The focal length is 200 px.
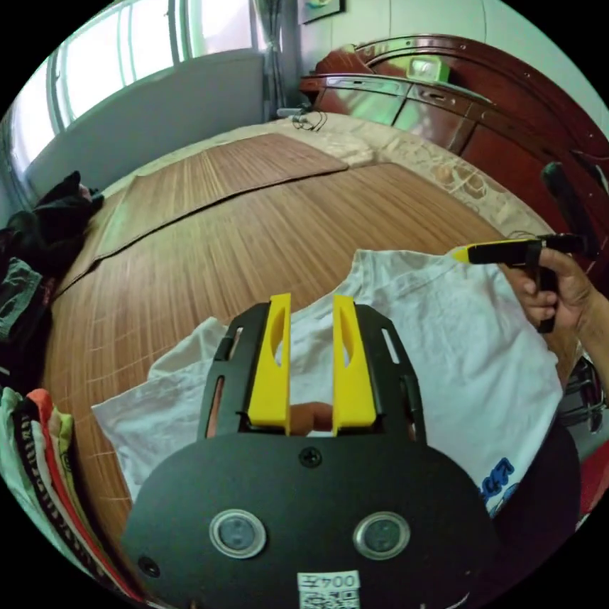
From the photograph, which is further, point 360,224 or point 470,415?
point 360,224

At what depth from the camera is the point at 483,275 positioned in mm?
303

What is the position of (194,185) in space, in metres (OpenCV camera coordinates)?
(-0.406, -0.431, 0.593)

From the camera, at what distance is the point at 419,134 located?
2.104 ft

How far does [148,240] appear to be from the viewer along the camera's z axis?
442 millimetres

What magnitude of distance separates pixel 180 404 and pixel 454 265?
52.3 cm

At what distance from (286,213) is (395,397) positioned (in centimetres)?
47.1

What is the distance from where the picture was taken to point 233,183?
562 millimetres

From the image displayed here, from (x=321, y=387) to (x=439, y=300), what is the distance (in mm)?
253

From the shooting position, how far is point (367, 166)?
2.067 ft

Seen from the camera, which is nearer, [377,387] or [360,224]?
[377,387]

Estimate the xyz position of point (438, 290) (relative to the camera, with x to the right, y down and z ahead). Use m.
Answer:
(0.245, -0.025, 0.317)

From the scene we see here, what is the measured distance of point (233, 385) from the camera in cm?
7.1

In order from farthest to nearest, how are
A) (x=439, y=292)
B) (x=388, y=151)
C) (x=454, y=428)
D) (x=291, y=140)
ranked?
(x=291, y=140) → (x=388, y=151) → (x=439, y=292) → (x=454, y=428)

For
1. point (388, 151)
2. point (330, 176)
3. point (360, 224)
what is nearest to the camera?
point (360, 224)

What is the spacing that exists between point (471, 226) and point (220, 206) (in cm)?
72.6

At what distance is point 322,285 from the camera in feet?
1.104

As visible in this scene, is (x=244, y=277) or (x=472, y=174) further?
(x=472, y=174)

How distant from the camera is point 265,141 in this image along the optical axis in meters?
0.850

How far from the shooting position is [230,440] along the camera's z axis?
0.050 meters

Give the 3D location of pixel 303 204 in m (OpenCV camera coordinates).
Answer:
(-0.004, -0.254, 0.473)

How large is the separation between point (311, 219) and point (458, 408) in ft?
1.504

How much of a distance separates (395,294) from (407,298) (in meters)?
0.024
